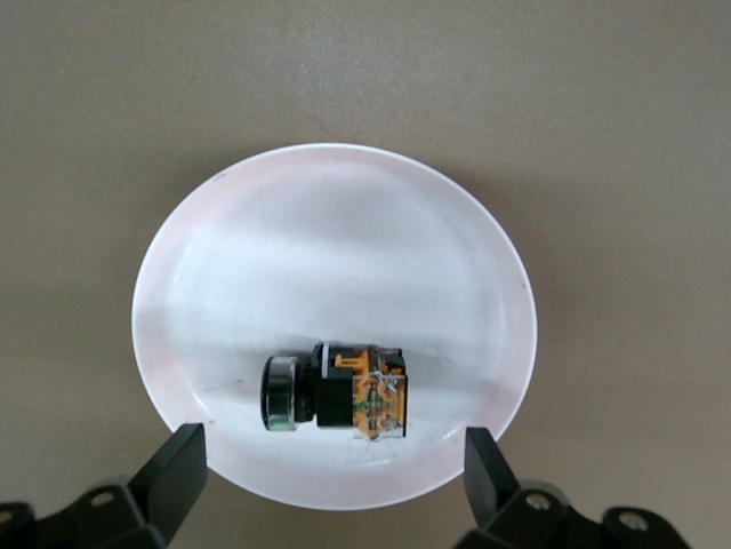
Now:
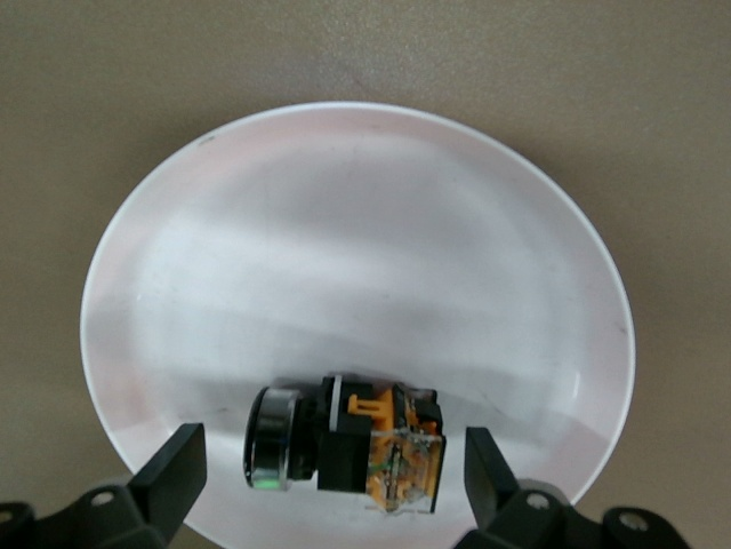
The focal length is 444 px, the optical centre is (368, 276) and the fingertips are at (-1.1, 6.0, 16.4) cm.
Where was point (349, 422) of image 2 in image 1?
[336, 372]
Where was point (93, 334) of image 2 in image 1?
[140, 327]
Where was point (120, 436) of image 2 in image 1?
[163, 404]
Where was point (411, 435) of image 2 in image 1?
[382, 376]
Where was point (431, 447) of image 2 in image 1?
[397, 384]
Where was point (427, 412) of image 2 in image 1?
[394, 362]
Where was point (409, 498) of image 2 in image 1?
[386, 426]
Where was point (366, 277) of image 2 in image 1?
[340, 266]
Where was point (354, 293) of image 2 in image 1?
[333, 278]
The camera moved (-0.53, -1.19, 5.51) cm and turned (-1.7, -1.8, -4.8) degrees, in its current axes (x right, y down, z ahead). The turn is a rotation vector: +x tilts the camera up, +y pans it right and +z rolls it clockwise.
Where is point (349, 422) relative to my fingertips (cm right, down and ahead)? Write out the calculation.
In image 1: (336, 372)
Lens distortion: small
Without the rotation = (336, 372) rotated by (1.7, 1.8, 4.8) degrees = (343, 356)
Shift in y = 356 − 422 = -66 px
Pixels from centre = 356 − 276 = 80 px
Depth = (focal length × move down − pixels from centre × move ahead) / shift = (444 × (-1.19) − 80 × 5.51) / (-66) = (-528.36 − 440.8) / (-66) = -969.16 / (-66) = 14.7 cm
Right of the camera = (x − centre x) × depth / focal length = (349 − 368) × 14.7 / 444 = -0.6 cm
Down from the camera = (y − centre y) × depth / focal length = (422 − 276) × 14.7 / 444 = 4.8 cm
Offset = (right, down, depth) − fingertips = (-0.6, 4.8, 14.7) − (-1.1, 6.0, 16.4) = (0.5, -1.2, -1.7) cm
Would closing now pinch that exact spot? maybe
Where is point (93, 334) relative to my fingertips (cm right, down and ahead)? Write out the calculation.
In image 1: (140, 327)
Lens distortion: small
Without the rotation = (140, 327) rotated by (1.7, 1.8, 4.8) degrees = (155, 295)
Shift in x = 155 − 93 = 62 px
Pixels from centre = 155 − 368 = -213 px
Depth = (focal length × move right − pixels from centre × move ahead) / shift = (444 × (-0.53) − (-213) × 5.51) / 62 = (-235.32 − (-1173.63)) / 62 = 938.31 / 62 = 15.1 cm
Right of the camera ≈ -9.5 cm
Down from the camera ≈ 2.0 cm
Offset = (right, down, depth) − fingertips = (-9.5, 2.0, 15.1) − (-1.1, 6.0, 16.4) = (-8.4, -4.0, -1.3) cm
Would closing now pinch that exact spot? no
